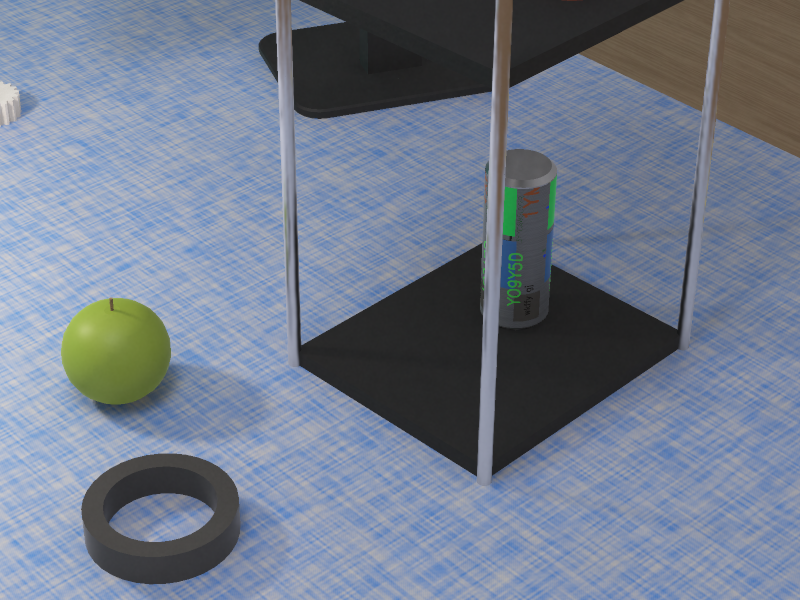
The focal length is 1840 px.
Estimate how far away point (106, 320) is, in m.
1.314
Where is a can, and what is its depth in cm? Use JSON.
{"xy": [524, 239], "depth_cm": 135.7}
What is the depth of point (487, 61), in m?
1.113
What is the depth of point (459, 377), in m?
1.359
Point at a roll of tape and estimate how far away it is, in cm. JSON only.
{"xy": [164, 554], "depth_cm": 118.4}
